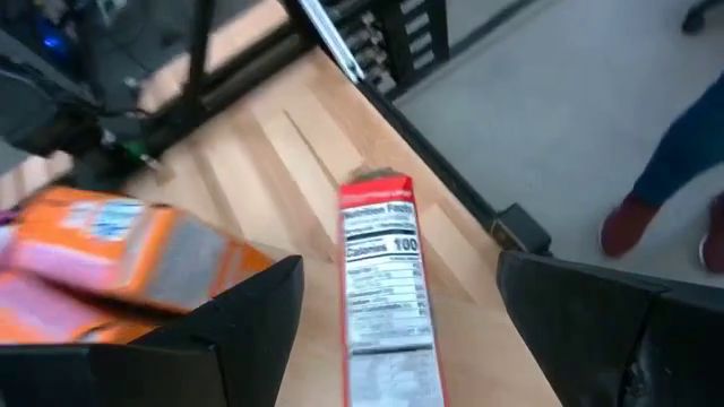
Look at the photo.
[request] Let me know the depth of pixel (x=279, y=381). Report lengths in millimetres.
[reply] 86 mm
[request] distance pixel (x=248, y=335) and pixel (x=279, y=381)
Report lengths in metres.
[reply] 0.023 m
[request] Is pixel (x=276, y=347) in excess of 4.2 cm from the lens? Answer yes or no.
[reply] Yes
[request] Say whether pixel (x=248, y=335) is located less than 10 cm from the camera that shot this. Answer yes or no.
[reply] Yes
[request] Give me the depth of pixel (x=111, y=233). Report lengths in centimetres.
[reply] 14.6 cm
